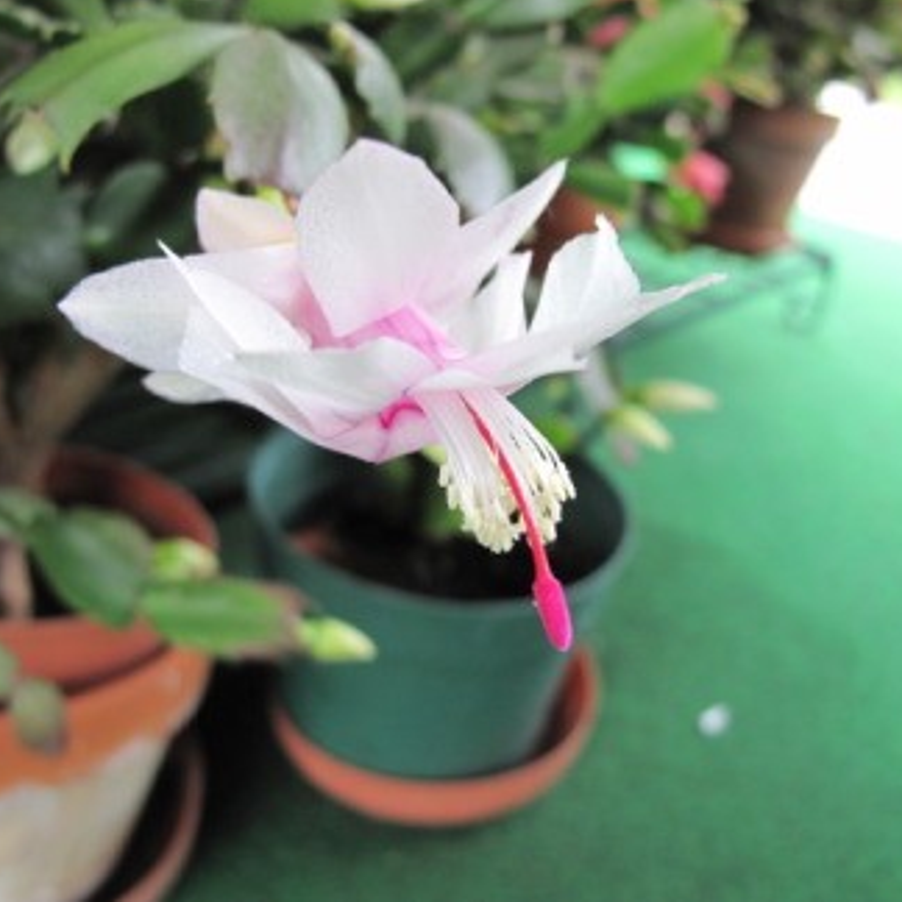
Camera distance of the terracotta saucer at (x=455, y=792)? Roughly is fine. 24 in.
